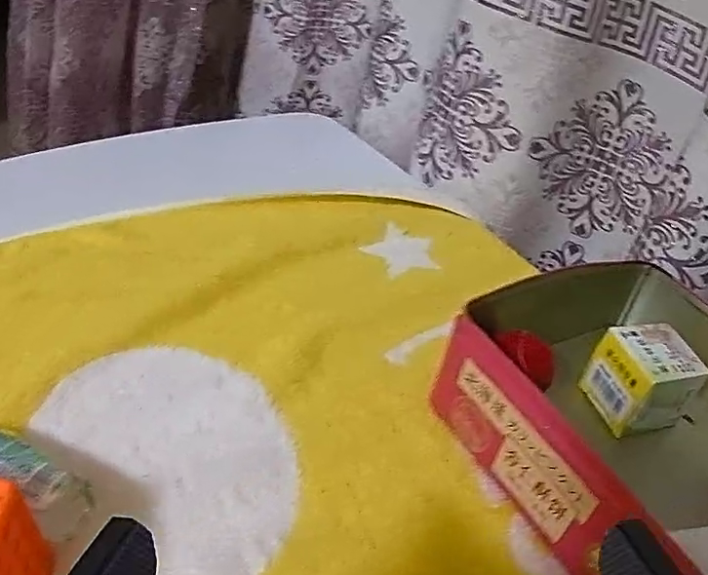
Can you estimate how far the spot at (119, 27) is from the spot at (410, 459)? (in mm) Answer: About 607 mm apart.
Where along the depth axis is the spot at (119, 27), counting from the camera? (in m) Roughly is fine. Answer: Somewhere near 0.62 m.
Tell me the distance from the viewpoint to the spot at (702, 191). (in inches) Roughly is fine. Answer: About 12 in from the camera.
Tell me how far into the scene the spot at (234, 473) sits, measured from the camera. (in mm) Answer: 252 mm or so.
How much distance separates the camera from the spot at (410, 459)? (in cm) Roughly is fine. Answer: It's roughly 27 cm from the lens.
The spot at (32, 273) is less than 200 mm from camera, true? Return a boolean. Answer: false
